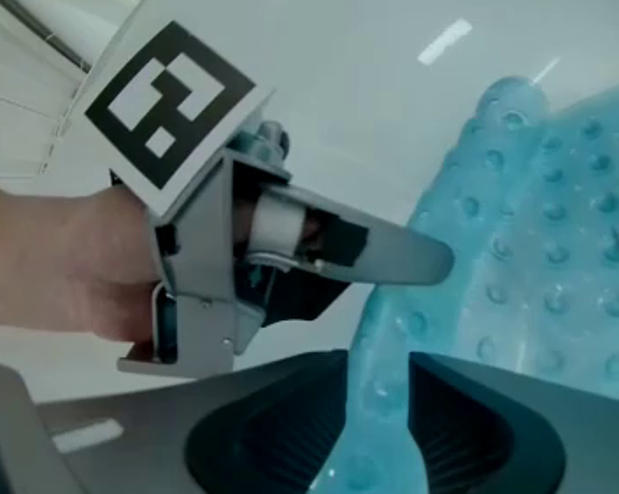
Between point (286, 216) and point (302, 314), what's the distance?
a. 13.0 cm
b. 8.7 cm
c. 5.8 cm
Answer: b. 8.7 cm
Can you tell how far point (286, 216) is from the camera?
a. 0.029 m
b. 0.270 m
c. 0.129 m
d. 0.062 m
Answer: c. 0.129 m
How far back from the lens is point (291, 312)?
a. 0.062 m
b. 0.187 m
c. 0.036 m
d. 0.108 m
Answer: b. 0.187 m
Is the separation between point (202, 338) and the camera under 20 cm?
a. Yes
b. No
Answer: a. Yes
